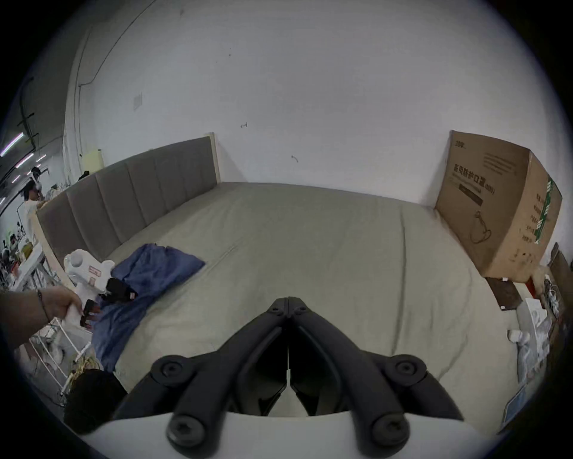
pixel of the shirt: (155, 272)
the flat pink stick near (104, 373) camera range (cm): can't see any flat pink stick
